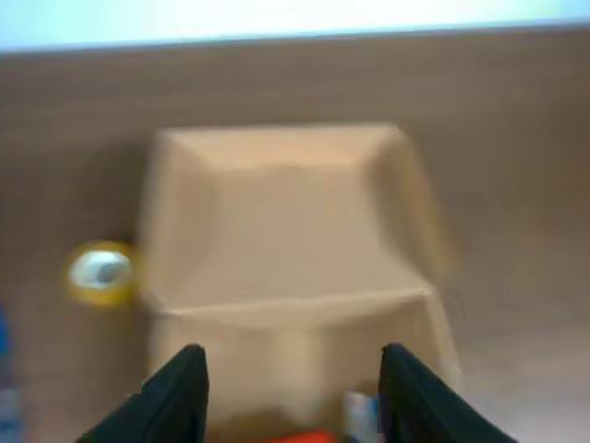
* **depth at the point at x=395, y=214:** 12.8 inches.
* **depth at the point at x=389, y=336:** 14.4 inches.
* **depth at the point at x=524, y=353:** 14.5 inches.
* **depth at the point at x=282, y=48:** 20.3 inches.
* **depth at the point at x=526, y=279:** 15.7 inches.
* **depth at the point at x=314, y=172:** 13.8 inches.
